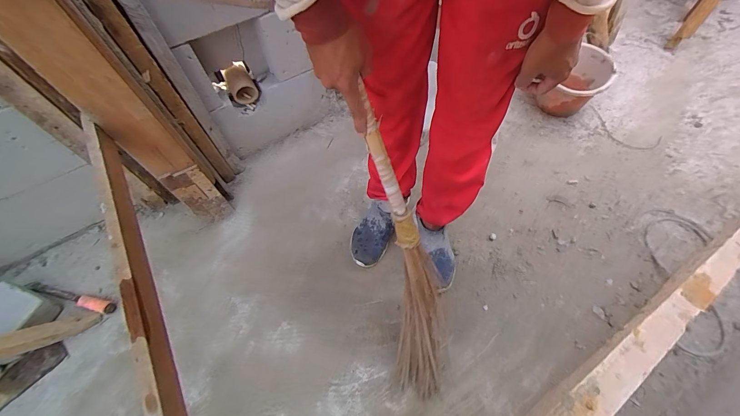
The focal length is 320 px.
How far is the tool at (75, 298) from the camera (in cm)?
89.1
